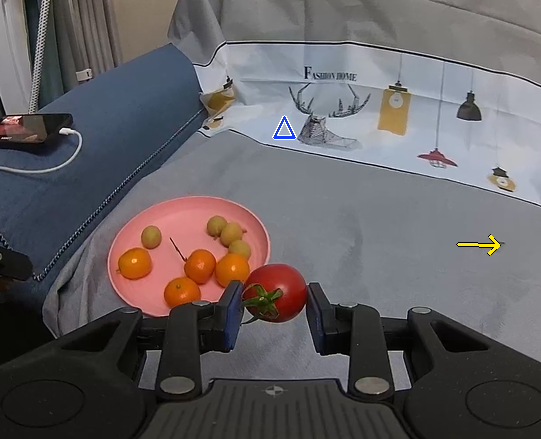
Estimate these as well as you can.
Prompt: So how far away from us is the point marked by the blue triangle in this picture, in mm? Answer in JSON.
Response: {"answer_mm": 658}

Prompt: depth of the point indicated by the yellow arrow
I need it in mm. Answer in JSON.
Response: {"answer_mm": 400}

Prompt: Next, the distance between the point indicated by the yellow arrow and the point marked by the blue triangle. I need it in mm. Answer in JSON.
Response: {"answer_mm": 459}

